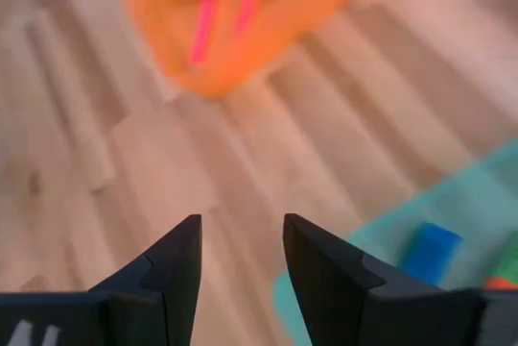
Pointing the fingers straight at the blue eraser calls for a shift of 13.8 cm right and 6.2 cm down.
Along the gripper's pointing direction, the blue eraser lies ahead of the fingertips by 8.6 cm.
